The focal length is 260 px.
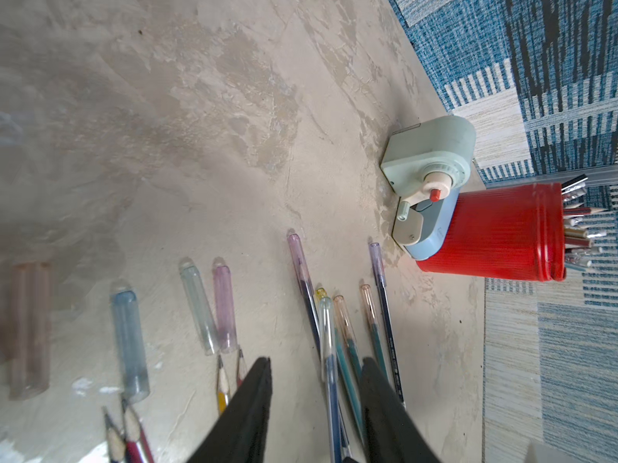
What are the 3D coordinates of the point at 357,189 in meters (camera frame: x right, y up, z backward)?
(0.049, 0.041, -0.264)

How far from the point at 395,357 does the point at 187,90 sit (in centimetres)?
30.2

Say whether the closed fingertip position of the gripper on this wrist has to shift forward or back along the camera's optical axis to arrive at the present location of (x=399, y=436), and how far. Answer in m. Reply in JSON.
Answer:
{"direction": "back", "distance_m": 0.030}

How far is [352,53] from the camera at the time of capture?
27.2cm

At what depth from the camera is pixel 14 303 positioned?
0.341ft

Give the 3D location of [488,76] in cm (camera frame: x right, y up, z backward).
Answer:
(32.6, 26.3, -44.9)

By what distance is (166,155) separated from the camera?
143 mm

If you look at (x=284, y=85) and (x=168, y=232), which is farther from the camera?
(x=284, y=85)

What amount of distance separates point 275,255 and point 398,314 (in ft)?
0.639

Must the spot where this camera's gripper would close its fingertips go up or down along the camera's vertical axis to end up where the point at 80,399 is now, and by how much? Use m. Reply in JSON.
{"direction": "down", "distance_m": 0.019}

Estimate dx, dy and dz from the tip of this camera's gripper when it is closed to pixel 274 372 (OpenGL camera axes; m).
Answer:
(-0.027, -0.043, -0.086)

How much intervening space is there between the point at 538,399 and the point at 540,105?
59.3 centimetres

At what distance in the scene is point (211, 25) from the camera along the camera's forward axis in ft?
0.537

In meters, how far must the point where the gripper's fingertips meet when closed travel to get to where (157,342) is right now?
0.089

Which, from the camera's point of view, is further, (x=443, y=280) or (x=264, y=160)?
(x=443, y=280)

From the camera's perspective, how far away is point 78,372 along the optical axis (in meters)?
0.116

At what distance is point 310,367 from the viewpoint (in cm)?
20.6

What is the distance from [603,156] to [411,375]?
0.675 meters

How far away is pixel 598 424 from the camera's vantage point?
19.88 inches

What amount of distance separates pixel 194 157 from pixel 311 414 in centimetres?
19.2

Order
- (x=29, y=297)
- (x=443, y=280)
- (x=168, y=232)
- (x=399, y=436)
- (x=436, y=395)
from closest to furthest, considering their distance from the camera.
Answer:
1. (x=399, y=436)
2. (x=29, y=297)
3. (x=168, y=232)
4. (x=436, y=395)
5. (x=443, y=280)

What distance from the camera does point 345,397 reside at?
233 mm

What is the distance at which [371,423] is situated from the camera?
0.082m

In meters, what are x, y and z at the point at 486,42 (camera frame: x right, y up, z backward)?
(0.285, 0.285, -0.397)

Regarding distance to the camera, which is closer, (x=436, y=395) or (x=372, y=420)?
(x=372, y=420)

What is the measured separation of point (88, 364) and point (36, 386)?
0.015 meters

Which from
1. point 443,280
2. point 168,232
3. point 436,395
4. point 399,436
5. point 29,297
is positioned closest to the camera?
point 399,436
